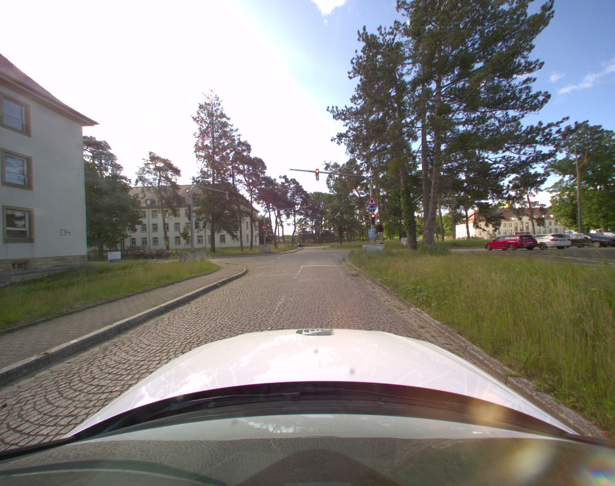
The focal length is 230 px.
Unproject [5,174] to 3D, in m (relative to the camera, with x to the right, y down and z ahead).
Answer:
(-18.80, -4.09, 14.13)

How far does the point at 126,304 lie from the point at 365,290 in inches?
262

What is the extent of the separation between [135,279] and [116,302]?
3551 mm

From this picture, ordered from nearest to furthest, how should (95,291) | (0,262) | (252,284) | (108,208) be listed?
(95,291)
(252,284)
(0,262)
(108,208)

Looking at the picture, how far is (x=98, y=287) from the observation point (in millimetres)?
7533

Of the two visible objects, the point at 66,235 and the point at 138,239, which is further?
the point at 138,239

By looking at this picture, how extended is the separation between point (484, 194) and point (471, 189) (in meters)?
1.06

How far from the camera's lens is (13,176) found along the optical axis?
1455 cm

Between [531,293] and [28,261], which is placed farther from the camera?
[28,261]

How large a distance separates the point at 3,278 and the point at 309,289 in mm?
19586

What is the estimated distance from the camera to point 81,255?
18441 millimetres

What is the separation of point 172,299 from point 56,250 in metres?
17.8

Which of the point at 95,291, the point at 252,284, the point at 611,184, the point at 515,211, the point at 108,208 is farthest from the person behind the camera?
the point at 515,211

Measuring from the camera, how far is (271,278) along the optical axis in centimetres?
991

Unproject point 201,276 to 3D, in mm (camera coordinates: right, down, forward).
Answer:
(-5296, 1635, 11021)

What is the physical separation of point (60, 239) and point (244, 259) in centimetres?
1384

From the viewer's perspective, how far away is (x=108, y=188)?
29745mm

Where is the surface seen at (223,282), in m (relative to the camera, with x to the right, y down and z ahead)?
(-3.71, 1.72, 9.71)

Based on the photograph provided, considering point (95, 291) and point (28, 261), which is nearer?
point (95, 291)

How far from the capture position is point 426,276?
613cm

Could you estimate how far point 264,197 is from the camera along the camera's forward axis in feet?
118

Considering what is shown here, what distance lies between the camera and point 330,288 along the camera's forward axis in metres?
7.39

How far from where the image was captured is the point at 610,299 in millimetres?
3048
